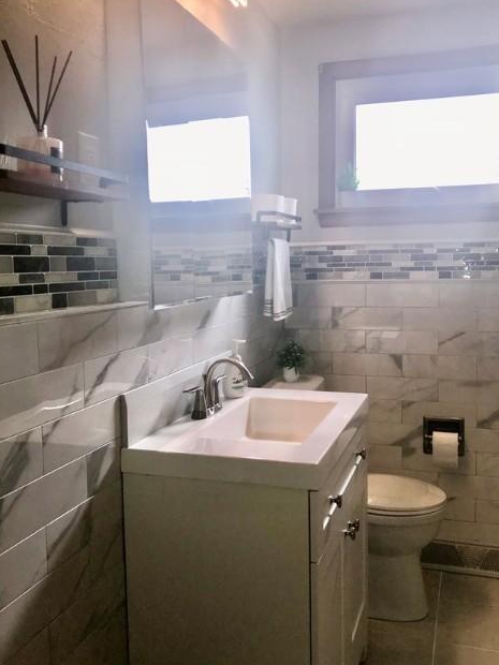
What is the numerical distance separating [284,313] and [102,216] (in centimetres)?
133

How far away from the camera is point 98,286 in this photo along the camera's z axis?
1.55m

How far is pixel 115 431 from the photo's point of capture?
63.5 inches

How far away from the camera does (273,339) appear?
2.98 metres

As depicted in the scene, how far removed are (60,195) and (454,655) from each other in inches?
82.5

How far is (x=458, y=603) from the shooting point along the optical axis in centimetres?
265

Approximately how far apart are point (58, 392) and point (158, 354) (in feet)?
1.59

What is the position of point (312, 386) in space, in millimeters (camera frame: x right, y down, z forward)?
(290, 248, 2873)

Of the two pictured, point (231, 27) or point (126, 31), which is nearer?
point (126, 31)

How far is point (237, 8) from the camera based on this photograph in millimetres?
2453

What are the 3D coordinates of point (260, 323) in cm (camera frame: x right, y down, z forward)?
(5, -4, 280)

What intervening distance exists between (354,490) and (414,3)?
2154 millimetres

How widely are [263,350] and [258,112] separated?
106cm

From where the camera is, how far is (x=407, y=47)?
2903mm

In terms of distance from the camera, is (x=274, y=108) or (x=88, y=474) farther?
(x=274, y=108)

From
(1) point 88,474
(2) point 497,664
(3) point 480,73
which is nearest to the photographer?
(1) point 88,474

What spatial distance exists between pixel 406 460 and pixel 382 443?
13 centimetres

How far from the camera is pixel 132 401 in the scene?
1666 mm

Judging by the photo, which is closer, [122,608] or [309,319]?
[122,608]

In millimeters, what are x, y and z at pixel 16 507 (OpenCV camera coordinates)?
(-466, 351, 1262)

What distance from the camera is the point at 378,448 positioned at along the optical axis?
9.94 ft

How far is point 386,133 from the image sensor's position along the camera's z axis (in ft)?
9.90

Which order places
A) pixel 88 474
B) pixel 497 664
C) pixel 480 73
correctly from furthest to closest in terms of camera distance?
pixel 480 73, pixel 497 664, pixel 88 474
